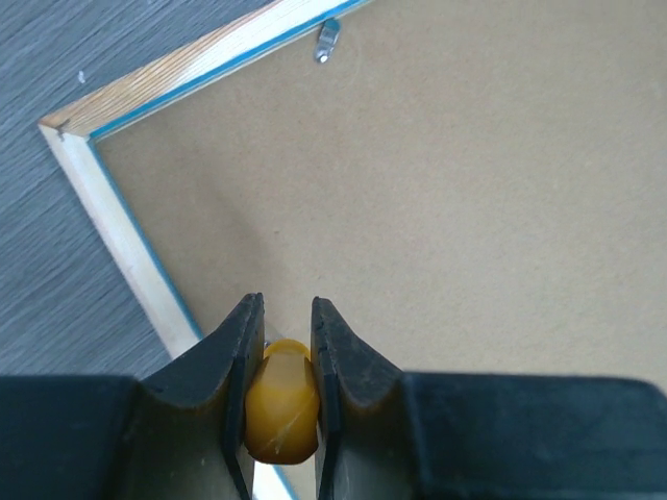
Point [473, 34] is how far from the camera in centimetres? Just the number.
Answer: 23.0
Could you estimate how far point [155, 27] is from the camera in centimetres? Just the number.
Answer: 20.8
Is the gap between the camera and point [385, 138] smaller than 10 centimetres? Write 1 for yes and 0 for no.
Answer: 0
What depth would a depth sensor at the camera report for point [137, 340] in centimetres? Just the number.
Answer: 21.3
camera to point [419, 230] distance pls
In centimetres, please. Just the number.
Answer: 22.8
Determine whether point [568, 347] is located at a distance greater than 10 centimetres from the camera. Write 1 for yes and 0 for no.
Answer: 1
Estimate how far from the lens point [386, 73] is. In centimetres, please. Just the number.
Answer: 22.2
How far off is point [568, 347] from point [386, 73] in centimetres? Just the number.
Answer: 17.0
